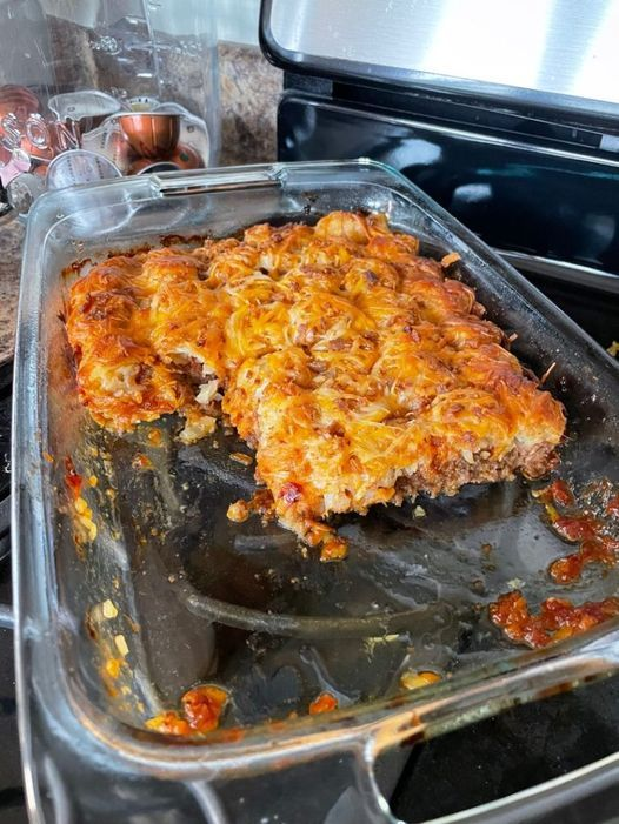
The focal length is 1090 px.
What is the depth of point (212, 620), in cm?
38.9
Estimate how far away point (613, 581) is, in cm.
40.2
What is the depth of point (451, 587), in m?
0.402
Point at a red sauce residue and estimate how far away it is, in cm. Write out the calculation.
Position in the image: (193, 712)
Endpoints: (150, 729), (227, 696)
Size in pixels = √((227 − 150)² + (729 − 696)²) = 84 px
Real size ≈ 2.8 cm
Depth = focal length × real size / size in pixels = 1090 × 2.8 / 84 = 36.3 cm
